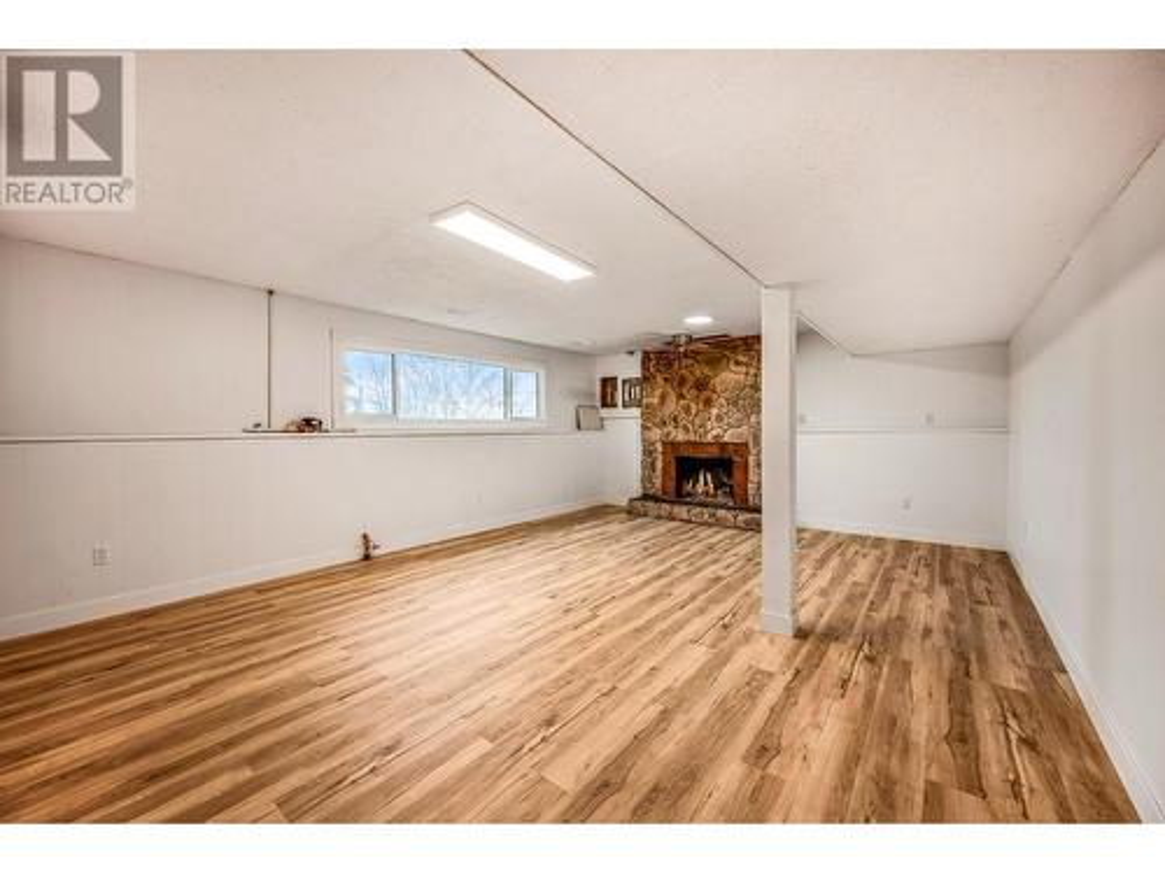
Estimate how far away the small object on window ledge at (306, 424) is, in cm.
398.6
